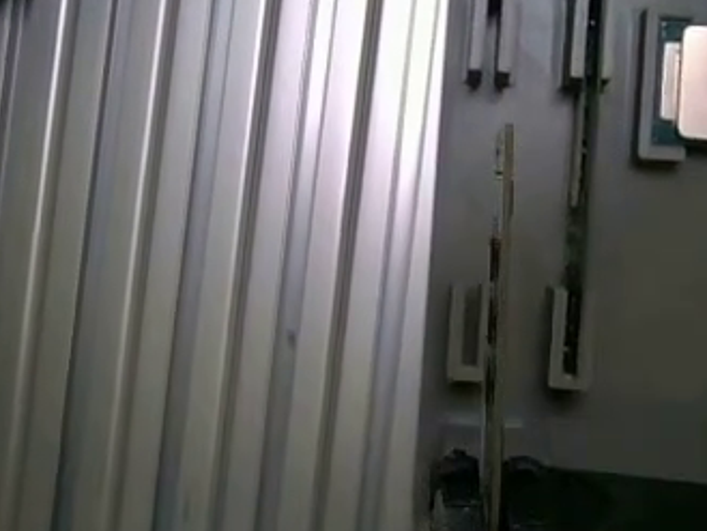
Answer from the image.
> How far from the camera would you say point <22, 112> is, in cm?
34.2 cm
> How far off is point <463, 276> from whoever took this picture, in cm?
31.8 cm
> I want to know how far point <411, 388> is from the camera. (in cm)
32.8 cm
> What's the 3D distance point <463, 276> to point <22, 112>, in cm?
18.5 cm
